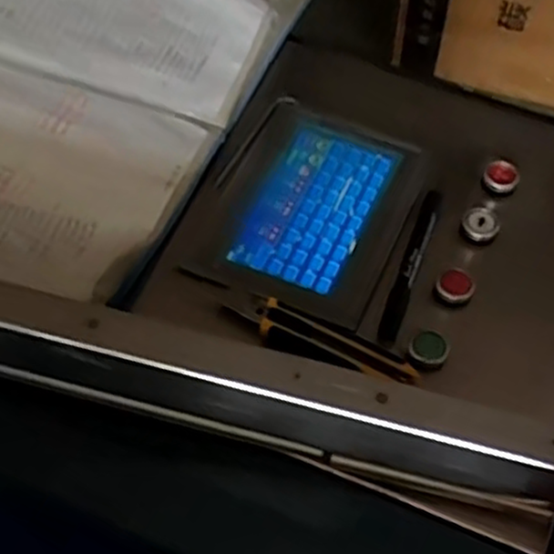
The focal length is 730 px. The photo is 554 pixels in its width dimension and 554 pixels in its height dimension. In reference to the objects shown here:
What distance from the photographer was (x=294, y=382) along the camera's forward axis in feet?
1.350

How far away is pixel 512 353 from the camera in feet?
1.708

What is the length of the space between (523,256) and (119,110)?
0.353 metres

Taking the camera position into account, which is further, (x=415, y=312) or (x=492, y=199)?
(x=492, y=199)

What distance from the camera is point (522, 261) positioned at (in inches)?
22.50

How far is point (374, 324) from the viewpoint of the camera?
1.731 ft

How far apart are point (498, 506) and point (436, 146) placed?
318 mm

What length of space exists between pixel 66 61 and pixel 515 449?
0.514 meters

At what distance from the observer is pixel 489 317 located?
0.539 meters

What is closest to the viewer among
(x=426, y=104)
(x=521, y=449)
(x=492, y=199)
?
(x=521, y=449)

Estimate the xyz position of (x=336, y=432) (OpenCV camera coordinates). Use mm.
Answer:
(35, 91, 419)

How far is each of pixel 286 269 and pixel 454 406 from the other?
0.204 m

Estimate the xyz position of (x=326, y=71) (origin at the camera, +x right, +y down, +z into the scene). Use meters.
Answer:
(0.046, -0.179, 0.702)

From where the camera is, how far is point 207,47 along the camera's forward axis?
0.691 meters

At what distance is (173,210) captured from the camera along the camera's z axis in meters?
0.591

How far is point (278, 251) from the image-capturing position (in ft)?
1.890

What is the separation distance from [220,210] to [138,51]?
0.186 m

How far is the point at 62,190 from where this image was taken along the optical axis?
600mm

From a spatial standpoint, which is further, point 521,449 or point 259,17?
point 259,17

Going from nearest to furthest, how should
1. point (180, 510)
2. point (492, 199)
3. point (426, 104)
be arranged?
point (180, 510) < point (492, 199) < point (426, 104)

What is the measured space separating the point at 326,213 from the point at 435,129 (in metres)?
0.131

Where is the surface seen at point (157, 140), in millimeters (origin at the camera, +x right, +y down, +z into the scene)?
(-97, -107, 632)

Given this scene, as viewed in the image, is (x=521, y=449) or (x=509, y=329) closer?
(x=521, y=449)
